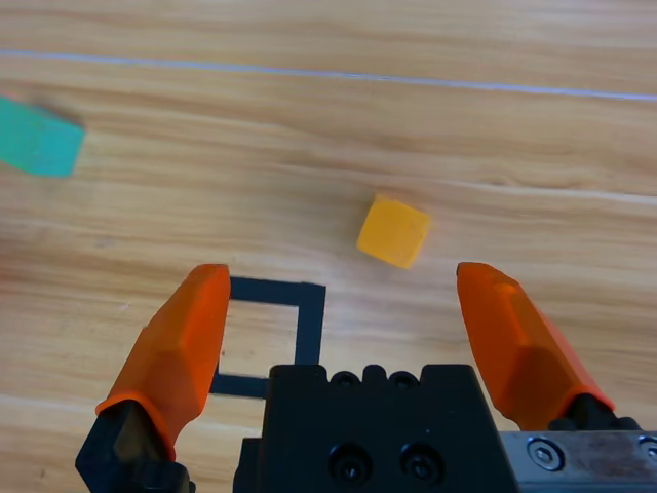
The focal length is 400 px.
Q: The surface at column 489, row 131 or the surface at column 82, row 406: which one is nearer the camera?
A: The surface at column 489, row 131.
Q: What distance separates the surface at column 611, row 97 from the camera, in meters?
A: 0.273 m.
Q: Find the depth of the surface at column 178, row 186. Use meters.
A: 0.307 m.
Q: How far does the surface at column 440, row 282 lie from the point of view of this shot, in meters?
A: 0.303 m.
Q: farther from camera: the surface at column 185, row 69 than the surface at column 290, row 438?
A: Yes.
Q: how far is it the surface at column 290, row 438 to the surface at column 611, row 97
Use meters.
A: 0.319 m.
